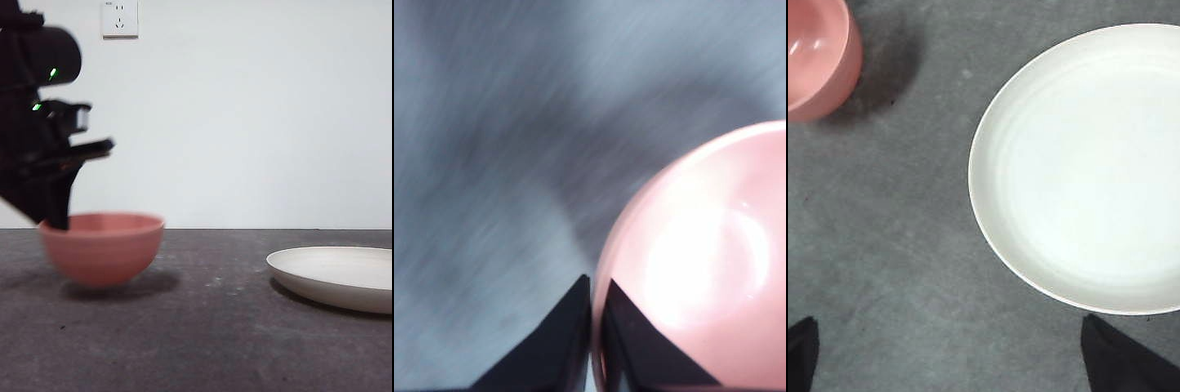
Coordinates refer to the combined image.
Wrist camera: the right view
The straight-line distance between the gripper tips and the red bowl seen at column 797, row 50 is 15.4 inches.
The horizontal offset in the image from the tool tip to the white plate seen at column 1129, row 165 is 4.7 inches to the right.
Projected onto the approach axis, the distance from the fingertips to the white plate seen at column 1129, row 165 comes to 8.3 inches.
